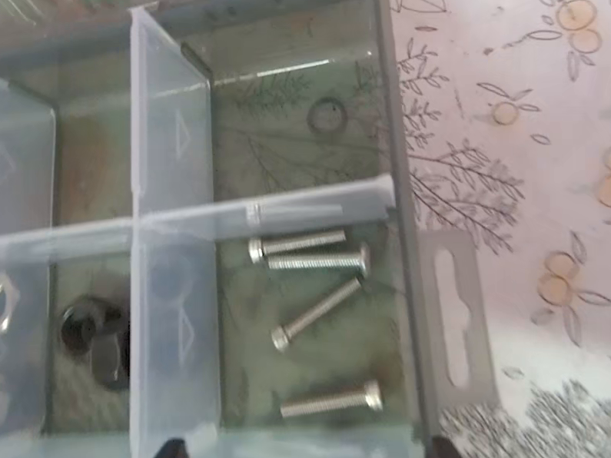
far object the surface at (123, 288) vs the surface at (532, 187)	the surface at (123, 288)
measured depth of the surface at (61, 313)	0.201 meters
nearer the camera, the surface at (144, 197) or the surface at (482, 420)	the surface at (144, 197)
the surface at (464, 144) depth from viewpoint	0.185 meters
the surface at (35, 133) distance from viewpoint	0.212 meters
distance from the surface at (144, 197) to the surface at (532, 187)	0.129 meters
